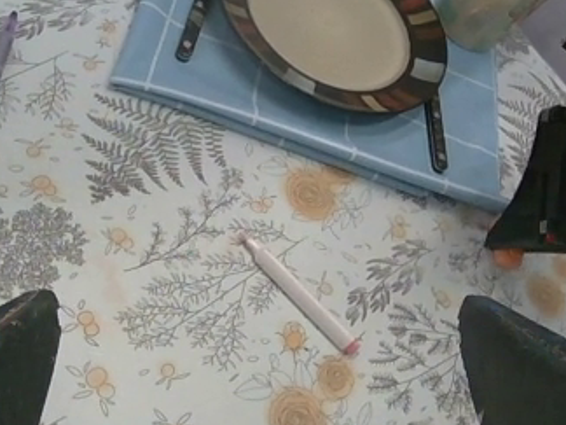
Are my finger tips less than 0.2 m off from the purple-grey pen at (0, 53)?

No

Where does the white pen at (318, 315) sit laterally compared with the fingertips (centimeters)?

right 3.8

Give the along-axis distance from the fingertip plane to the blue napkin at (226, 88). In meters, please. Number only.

0.339

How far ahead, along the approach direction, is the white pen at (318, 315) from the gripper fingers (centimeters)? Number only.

17.1

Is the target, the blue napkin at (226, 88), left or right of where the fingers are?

left

